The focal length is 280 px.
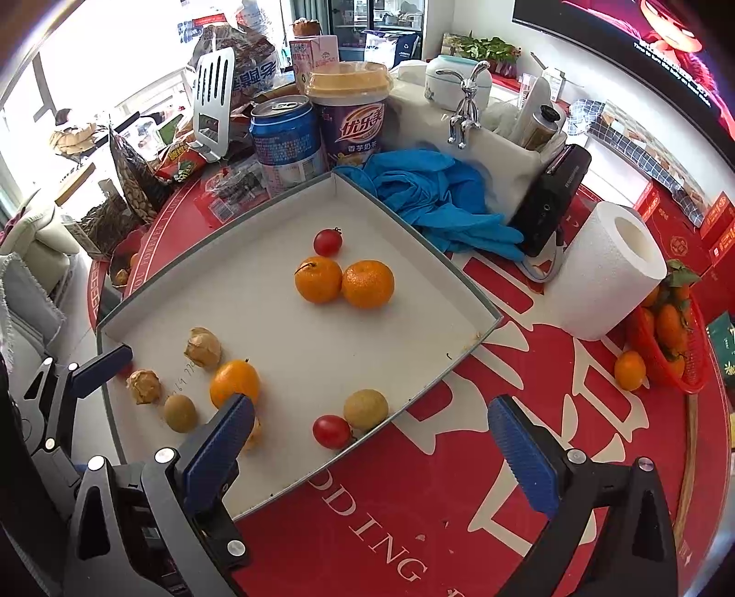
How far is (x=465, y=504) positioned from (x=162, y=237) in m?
0.41

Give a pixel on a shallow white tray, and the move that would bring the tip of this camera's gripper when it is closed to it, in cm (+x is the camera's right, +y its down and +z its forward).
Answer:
(450, 271), offset (5.8, -6.8, 7.2)

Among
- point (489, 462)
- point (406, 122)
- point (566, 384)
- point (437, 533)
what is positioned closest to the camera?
point (437, 533)

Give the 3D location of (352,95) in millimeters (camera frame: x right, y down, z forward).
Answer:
(-16, -184, 188)

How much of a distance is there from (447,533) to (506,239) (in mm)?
238

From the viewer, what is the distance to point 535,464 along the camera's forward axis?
6.7 cm

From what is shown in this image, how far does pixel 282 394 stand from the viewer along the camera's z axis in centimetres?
18.6

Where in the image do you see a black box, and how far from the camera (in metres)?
(551, 197), 0.185 metres

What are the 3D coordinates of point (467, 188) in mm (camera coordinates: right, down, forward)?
(88, -113, 228)

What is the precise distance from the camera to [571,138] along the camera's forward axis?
94.6 centimetres

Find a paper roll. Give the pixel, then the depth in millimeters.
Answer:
(602,271), 150 millimeters

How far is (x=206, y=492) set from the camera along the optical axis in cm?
6.2

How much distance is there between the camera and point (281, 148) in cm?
20.6

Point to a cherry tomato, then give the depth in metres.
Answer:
(328, 242), 0.228 metres

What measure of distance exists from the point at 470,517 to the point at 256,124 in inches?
13.51

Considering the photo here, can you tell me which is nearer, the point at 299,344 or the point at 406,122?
the point at 299,344

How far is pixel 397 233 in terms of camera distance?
0.23 metres

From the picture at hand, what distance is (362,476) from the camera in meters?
0.16

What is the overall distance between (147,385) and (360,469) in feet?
0.57

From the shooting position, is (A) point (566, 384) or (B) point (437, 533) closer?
(B) point (437, 533)

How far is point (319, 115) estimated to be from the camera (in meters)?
0.21
